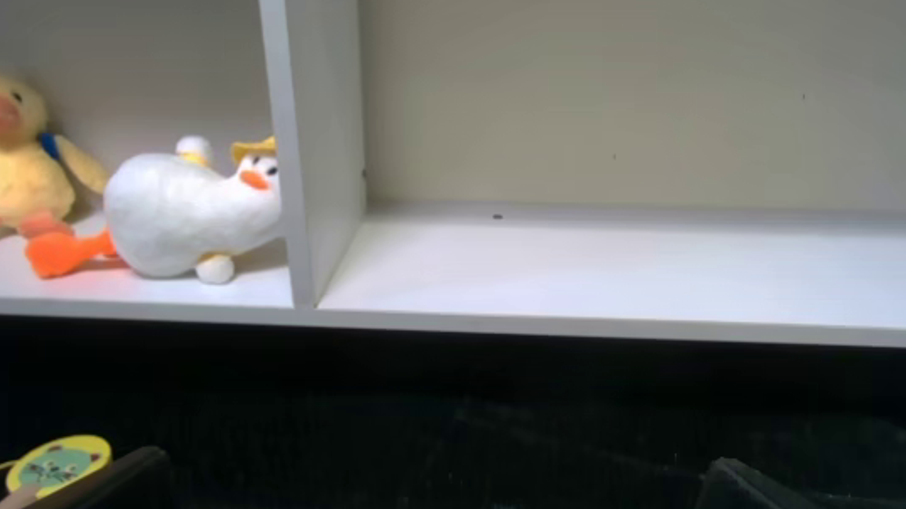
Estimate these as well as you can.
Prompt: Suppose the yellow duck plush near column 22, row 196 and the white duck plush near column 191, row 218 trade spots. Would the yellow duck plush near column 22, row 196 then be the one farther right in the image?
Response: yes

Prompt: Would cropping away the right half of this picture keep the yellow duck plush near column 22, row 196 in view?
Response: yes

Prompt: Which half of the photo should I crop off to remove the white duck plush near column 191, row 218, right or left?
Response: left

